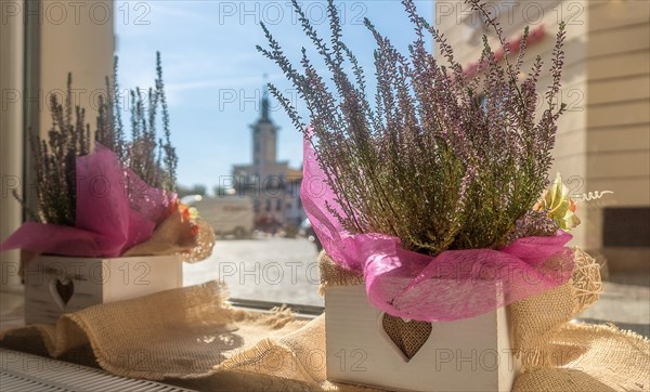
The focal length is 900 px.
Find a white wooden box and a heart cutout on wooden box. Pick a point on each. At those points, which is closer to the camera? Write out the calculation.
White wooden box: at (92, 283), depth ≈ 96.9 cm
Heart cutout on wooden box: at (406, 334), depth ≈ 75.8 cm
Compare the depths: 75.8 < 96.9
Closer: heart cutout on wooden box
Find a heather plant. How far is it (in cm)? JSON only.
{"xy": [105, 133], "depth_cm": 106.6}
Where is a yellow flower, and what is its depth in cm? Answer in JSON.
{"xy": [558, 205], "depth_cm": 78.0}
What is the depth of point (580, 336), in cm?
86.6
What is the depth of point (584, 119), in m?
0.984
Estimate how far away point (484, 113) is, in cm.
74.1
